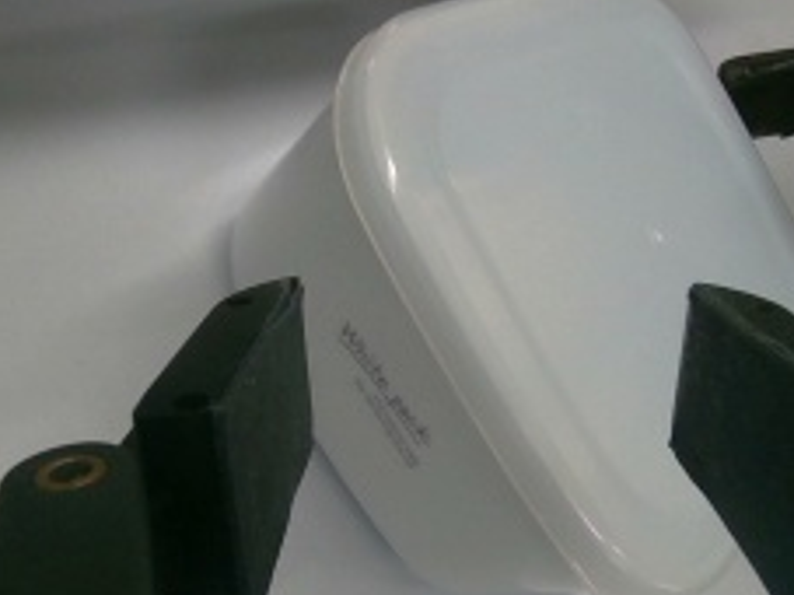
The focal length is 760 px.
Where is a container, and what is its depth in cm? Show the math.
Pixel: (519, 183)
Edge pixels: (392, 23), (693, 593)
Size in pixels = √((693 − 392)² + (593 − 23)²) = 645 px
Real size ≈ 10.5 cm
Distance from the camera = focal length × real size ÷ size in pixels = 760 × 10.5 ÷ 645 = 12.4 cm
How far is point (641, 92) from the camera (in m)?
0.168
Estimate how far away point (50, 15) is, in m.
0.154
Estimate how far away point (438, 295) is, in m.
0.114
